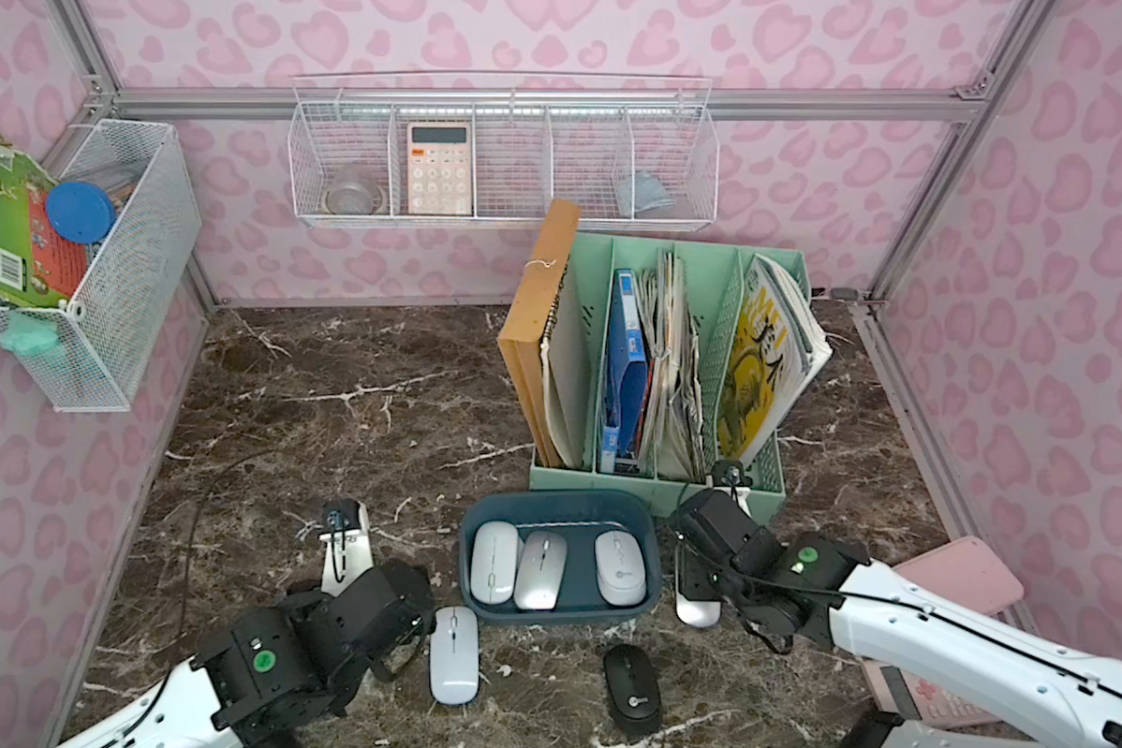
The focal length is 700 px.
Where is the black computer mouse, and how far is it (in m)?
(633, 695), 0.797 m
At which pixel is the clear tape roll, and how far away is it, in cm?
(344, 198), 98.6 cm
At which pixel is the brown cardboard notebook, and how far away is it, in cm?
(521, 347), 74.3 cm
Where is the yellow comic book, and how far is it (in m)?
(780, 344), 0.854 m
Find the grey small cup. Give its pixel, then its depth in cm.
(650, 194), 102.2 cm
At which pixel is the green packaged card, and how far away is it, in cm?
(23, 257), 70.6 cm
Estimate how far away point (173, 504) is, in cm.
99.0
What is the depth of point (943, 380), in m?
1.105
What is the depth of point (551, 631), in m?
0.868
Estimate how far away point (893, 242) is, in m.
1.170
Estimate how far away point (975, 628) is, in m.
0.495
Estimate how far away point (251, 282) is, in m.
1.242
